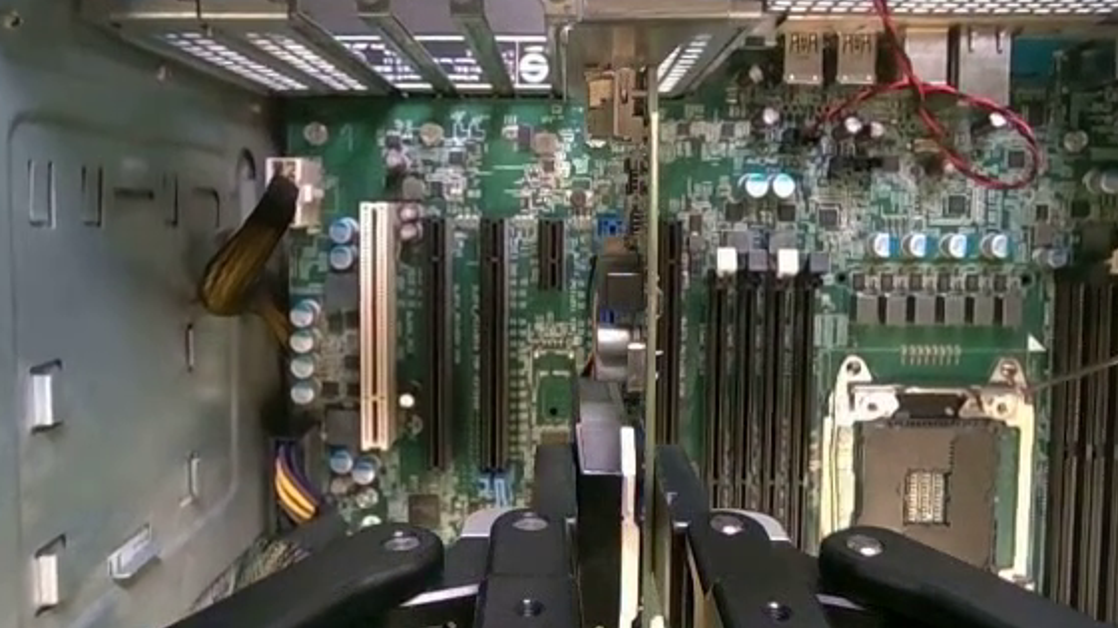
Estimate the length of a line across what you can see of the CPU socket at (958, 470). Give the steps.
Actual size ≈ 7.7 cm
Endpoints: (822, 469), (1033, 472)
Size in pixels = √((1033 − 822)² + (472 − 469)²) = 211 px
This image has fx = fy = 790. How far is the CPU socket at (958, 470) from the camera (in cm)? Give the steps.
Depth = focal length × actual size ÷ size in pixels = 790 × 7.7 ÷ 211 = 28.8 cm
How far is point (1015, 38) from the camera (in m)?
0.261
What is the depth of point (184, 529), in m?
0.225
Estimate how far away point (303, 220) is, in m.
0.265
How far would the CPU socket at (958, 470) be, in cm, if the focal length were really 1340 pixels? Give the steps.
Depth = focal length × actual size ÷ size in pixels = 1340 × 7.7 ÷ 211 = 48.9 cm
